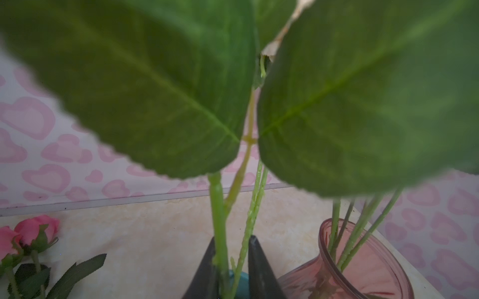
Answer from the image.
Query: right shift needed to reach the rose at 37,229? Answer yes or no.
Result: no
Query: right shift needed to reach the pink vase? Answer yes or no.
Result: yes
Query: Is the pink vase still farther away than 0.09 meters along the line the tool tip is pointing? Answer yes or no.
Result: no
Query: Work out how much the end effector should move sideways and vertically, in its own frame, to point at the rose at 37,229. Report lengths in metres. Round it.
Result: 0.34 meters left, then 0.16 meters down
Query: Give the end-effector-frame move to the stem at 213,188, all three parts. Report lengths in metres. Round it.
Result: 0.01 meters left, then 0.04 meters up, then 0.00 meters forward
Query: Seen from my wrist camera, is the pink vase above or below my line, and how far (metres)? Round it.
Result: 0.14 meters down
